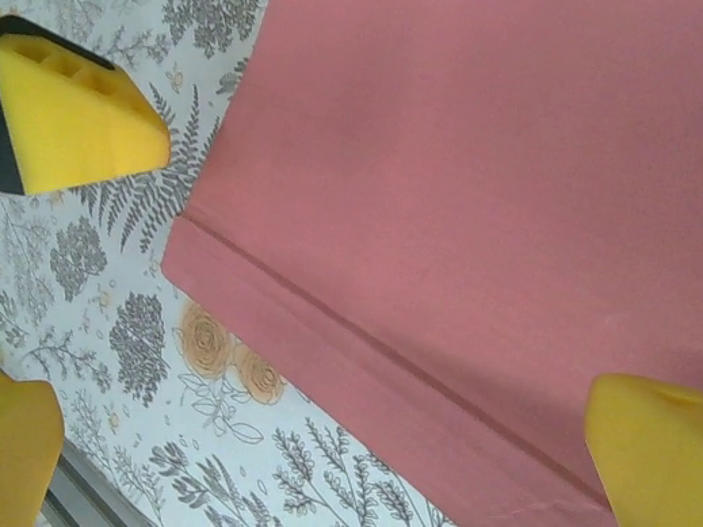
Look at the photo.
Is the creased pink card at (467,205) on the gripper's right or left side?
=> That's right.
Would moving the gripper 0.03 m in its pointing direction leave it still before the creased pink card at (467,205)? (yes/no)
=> yes
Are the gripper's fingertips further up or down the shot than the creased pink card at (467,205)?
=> In the shot, the gripper's fingertips appear further down.
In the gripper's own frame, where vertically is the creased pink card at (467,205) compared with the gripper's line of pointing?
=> 0.008 m up relative to the gripper axis.
